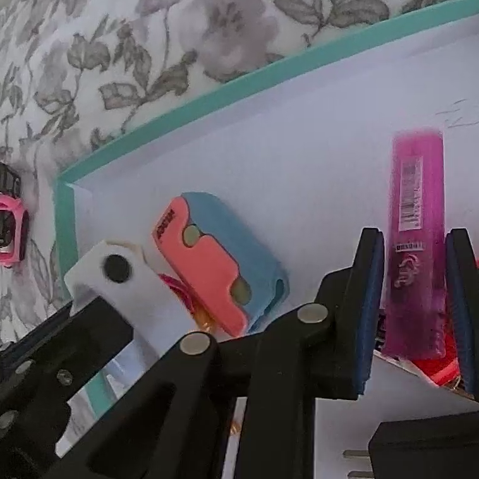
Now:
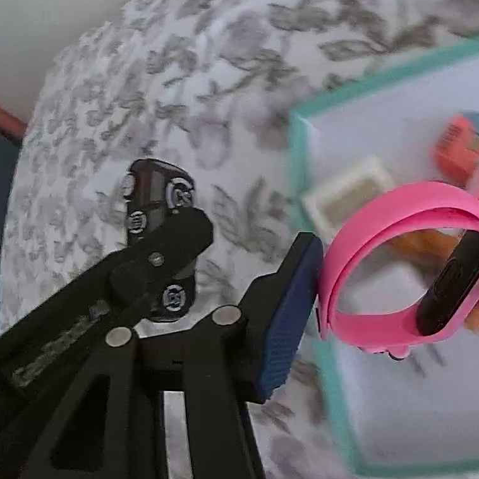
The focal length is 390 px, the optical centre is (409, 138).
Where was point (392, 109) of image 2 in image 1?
[141, 173]
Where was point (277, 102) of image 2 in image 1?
[59, 156]
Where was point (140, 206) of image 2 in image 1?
moved
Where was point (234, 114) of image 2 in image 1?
[37, 164]
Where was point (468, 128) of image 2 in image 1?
[184, 215]
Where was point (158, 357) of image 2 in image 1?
on the gripper
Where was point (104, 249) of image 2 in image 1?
out of view
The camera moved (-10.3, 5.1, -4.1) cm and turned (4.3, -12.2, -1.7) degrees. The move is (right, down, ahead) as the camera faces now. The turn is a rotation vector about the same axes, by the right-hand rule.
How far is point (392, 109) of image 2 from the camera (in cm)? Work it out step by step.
In image 1: (141, 173)
Lens distortion: too large to triangulate
Estimated depth ≈ 25.7 cm
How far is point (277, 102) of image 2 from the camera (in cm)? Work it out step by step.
In image 1: (59, 156)
Lens distortion: too large to triangulate
Estimated depth ≈ 28.4 cm
